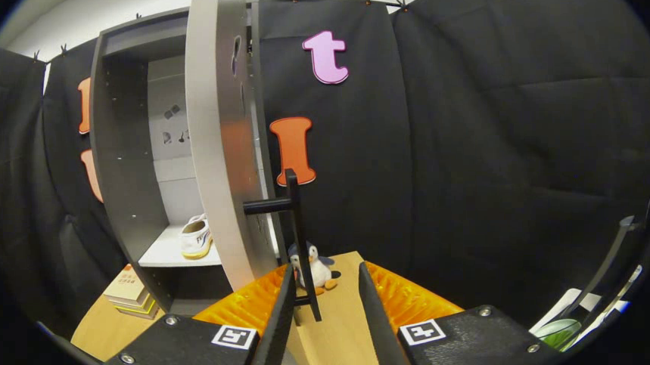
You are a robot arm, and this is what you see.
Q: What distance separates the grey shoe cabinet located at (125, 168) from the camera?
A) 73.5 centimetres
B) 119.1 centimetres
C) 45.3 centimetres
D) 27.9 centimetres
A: C
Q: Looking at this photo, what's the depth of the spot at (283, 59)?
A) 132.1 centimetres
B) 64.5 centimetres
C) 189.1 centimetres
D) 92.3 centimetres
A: D
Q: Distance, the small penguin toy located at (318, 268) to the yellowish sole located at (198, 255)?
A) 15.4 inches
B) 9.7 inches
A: A
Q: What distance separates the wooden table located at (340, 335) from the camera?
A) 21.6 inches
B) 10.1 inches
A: A
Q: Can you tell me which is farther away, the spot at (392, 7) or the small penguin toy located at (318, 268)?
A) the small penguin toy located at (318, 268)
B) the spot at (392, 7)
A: B
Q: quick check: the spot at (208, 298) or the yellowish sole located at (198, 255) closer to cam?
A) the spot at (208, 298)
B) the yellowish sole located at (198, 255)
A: B
